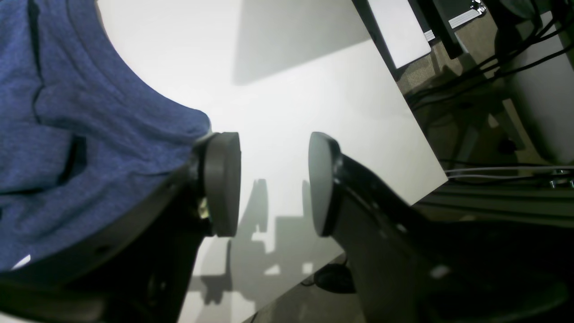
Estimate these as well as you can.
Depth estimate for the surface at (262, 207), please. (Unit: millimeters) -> 217
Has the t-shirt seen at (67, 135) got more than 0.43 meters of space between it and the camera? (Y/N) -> N
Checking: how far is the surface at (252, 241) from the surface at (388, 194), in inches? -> 6.4
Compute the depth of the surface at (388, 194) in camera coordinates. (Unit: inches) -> 2.9
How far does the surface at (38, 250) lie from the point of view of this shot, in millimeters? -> 176
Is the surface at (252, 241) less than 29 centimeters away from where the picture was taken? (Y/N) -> Y
